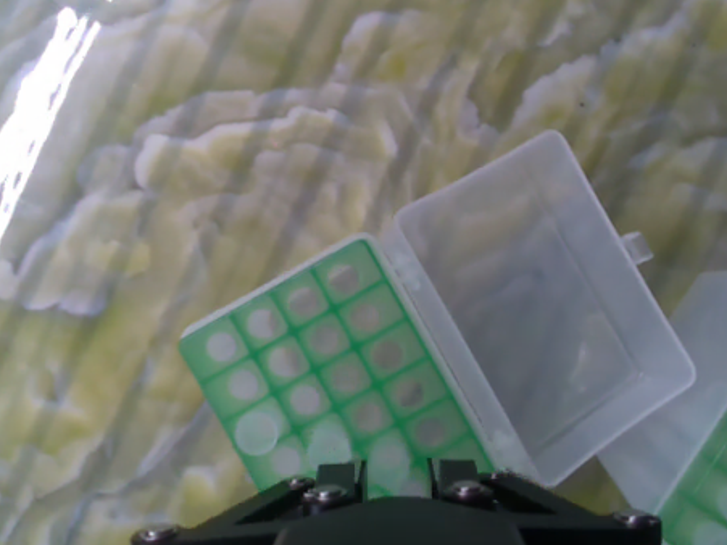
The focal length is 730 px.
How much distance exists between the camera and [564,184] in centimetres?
39.5

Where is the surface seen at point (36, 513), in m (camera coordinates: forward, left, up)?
(0.425, 0.183, -0.135)

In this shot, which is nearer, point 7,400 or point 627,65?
point 627,65

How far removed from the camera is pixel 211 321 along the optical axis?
28.2cm

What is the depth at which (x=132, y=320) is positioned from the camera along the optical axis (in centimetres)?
41.8

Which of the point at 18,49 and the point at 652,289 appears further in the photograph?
the point at 18,49

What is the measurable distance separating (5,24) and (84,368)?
0.196 m

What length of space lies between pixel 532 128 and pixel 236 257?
18.0cm

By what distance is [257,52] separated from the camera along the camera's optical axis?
41.0 centimetres

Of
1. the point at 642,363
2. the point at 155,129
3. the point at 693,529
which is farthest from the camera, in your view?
the point at 155,129

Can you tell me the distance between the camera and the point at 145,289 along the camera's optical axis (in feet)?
1.369

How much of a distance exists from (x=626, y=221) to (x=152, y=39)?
0.925 feet

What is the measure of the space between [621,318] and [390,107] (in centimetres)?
17.3

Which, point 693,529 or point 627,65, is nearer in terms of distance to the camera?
point 693,529

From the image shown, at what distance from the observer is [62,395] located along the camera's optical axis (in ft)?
1.386

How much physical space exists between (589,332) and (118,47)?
30.5 cm

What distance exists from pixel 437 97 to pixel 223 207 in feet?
0.440

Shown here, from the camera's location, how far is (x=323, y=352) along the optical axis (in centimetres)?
27.7

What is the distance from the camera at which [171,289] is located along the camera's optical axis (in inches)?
16.38

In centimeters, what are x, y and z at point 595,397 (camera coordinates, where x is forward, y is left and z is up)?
(39.3, -12.7, -6.9)

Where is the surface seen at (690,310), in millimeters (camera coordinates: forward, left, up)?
(372, -171, -20)

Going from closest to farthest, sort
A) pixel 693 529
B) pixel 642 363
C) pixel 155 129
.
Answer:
pixel 693 529
pixel 642 363
pixel 155 129

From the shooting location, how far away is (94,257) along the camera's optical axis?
1.376ft
